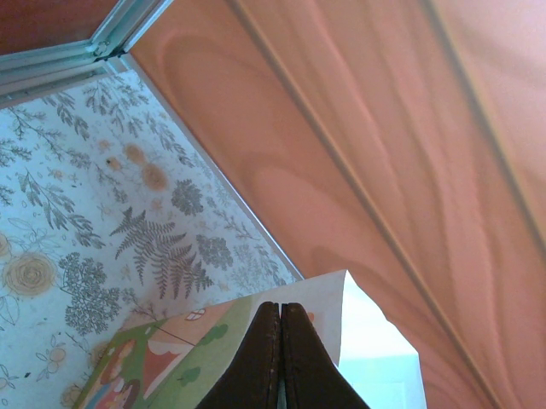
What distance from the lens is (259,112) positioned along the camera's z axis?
535 mm

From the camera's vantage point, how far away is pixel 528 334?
1.990 feet

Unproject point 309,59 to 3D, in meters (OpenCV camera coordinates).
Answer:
(0.051, -0.206, 0.471)

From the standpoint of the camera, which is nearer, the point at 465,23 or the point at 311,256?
the point at 465,23

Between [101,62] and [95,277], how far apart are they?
331 millimetres

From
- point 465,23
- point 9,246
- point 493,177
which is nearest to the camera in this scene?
point 9,246

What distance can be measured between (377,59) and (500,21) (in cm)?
14.1

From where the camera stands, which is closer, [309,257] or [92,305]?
[92,305]

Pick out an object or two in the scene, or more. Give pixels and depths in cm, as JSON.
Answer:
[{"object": "wall", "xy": [384, 170], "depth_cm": 52.7}]

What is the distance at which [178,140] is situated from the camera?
20.72 inches

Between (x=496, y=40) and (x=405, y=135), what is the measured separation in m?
0.152

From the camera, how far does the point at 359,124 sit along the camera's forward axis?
1.641ft

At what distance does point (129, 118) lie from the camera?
465 mm

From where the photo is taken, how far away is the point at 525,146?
0.447m

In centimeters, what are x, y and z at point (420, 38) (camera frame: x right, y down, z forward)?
(18.7, -21.0, 41.9)

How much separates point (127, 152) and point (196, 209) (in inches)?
4.95

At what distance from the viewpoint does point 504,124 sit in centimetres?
44.2

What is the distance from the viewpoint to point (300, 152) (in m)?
0.552
